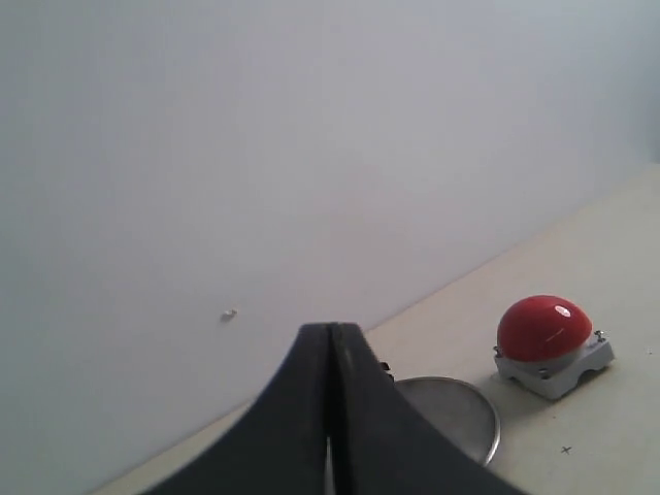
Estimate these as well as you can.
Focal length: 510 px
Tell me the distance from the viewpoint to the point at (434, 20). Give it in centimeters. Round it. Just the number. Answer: 79
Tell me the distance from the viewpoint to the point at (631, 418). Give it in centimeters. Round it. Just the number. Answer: 43
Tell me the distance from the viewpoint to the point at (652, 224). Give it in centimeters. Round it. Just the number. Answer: 77
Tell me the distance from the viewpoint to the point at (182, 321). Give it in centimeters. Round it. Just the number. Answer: 67
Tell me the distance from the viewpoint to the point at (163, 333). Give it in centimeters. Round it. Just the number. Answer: 66
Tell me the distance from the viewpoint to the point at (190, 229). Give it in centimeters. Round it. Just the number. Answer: 66
